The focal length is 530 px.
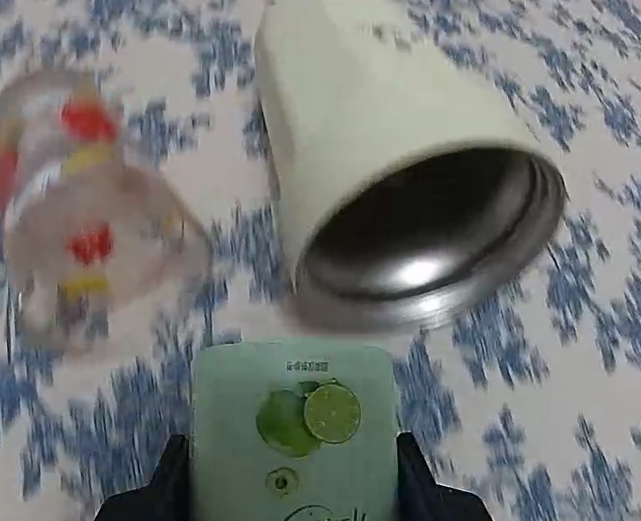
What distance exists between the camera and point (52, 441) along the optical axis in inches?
6.04

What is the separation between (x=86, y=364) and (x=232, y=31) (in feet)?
0.70

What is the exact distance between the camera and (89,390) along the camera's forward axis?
0.543 ft

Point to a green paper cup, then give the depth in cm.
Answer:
(294, 487), 9.2 cm

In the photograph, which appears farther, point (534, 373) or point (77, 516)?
point (534, 373)

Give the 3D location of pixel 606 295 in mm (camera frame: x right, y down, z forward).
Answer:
(135, 13, 221)

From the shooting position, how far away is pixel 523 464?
0.565ft

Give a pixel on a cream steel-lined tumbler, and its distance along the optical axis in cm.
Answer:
[397,163], 12.4 cm

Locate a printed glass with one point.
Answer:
(82,214)

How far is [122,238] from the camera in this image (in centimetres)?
19.4

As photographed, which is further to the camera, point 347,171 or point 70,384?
point 70,384

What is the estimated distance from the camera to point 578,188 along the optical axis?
10.16 inches

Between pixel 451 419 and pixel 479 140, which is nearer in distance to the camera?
pixel 479 140

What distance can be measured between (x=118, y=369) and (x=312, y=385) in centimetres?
10.2

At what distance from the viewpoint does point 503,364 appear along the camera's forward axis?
0.19m

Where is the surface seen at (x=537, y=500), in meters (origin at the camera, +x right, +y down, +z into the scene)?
(0.081, 0.085, 0.165)

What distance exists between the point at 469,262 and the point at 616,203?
13.0 centimetres

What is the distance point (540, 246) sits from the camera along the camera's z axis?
0.17 metres

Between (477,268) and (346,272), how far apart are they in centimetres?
5.1

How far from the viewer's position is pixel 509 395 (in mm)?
187
